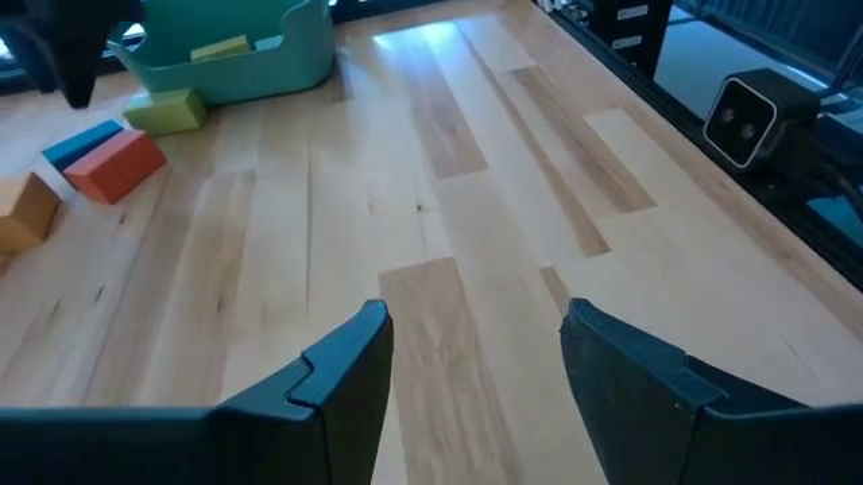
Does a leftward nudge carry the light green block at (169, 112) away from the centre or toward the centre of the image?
Away from the centre.
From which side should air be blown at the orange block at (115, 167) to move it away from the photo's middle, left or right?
Right.
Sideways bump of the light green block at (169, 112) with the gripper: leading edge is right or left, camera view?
Left.
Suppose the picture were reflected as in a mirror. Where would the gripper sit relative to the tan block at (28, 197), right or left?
Left.
